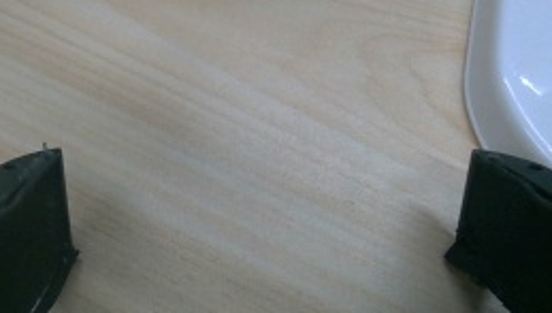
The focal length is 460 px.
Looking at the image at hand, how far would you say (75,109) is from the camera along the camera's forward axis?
111 millimetres

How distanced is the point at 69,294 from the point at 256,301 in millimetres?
39

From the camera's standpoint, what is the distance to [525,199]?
78mm

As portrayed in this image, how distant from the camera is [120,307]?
9.2cm

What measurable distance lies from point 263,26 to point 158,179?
2.10 inches

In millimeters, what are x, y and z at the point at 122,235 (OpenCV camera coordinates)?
(-34, 17, 99)

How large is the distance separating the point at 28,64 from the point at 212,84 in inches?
1.95

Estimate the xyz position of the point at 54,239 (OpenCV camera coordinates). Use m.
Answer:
(-0.037, 0.014, 0.075)

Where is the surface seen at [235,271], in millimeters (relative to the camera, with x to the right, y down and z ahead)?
(-9, 24, 98)

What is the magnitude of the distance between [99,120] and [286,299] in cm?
6.1

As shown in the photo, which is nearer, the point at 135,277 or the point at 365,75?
the point at 135,277

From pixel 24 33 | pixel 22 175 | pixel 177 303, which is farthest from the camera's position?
pixel 24 33

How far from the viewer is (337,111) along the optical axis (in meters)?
0.119

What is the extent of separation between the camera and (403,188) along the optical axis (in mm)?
111

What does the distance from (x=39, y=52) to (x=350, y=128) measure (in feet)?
0.278

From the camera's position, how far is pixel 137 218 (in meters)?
0.101

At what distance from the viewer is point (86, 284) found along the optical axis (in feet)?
0.306

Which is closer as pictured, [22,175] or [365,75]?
[22,175]

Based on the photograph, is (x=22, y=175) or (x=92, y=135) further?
(x=92, y=135)

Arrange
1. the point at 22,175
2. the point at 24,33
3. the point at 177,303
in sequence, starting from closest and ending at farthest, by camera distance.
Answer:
the point at 22,175
the point at 177,303
the point at 24,33

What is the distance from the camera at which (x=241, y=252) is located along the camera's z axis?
0.328 ft

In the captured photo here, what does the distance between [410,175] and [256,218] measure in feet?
0.123

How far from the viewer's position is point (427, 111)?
12.1 centimetres
